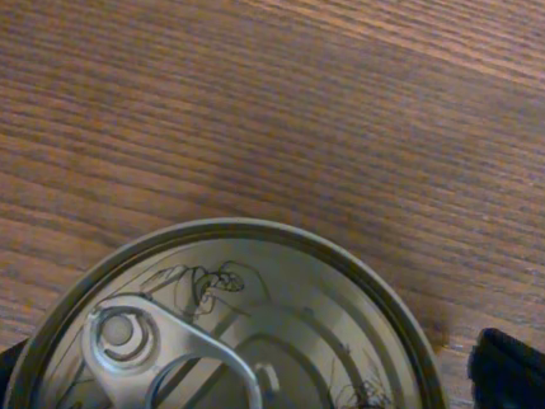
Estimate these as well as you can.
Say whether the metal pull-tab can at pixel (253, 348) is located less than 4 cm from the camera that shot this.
No.

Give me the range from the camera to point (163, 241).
7.8 cm.

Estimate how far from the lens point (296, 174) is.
11.4 cm.

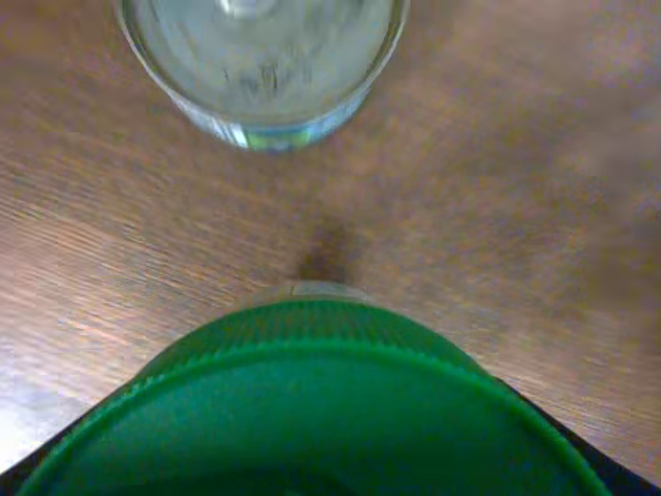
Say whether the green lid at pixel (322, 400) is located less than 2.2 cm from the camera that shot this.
No.

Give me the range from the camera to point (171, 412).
5.1 cm.

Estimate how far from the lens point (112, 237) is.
15.0 cm.

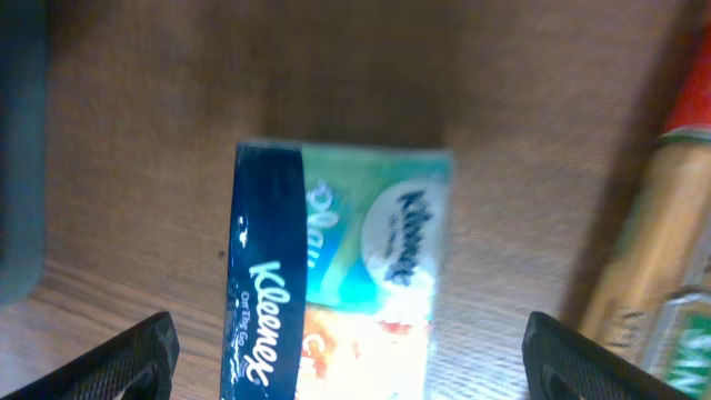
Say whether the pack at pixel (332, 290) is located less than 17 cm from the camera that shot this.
Yes.

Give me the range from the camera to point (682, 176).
12.4 cm.

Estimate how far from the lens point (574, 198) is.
15.3 cm.

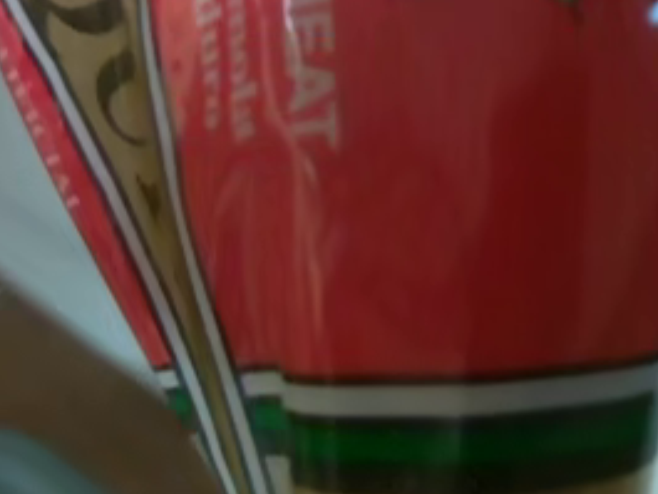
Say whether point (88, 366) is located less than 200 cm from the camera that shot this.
Yes.

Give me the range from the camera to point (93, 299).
89.6 cm.

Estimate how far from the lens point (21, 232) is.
92.4 cm.

